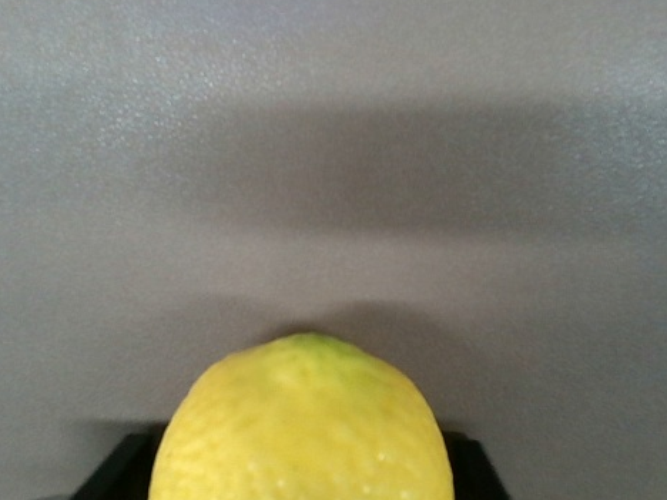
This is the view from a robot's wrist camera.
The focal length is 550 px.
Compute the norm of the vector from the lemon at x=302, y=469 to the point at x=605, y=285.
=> 90 mm
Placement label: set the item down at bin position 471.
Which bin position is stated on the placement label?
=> Bin position 471
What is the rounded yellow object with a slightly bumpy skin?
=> A lemon
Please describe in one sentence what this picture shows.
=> A yellow lemon with a greenish tip is seen at the bottom of the view, between two dark gripper parts, against a plain grey surface.
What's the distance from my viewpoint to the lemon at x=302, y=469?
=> 92 mm
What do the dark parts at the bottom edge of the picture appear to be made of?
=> They appear to be made of black plastic or rubber.
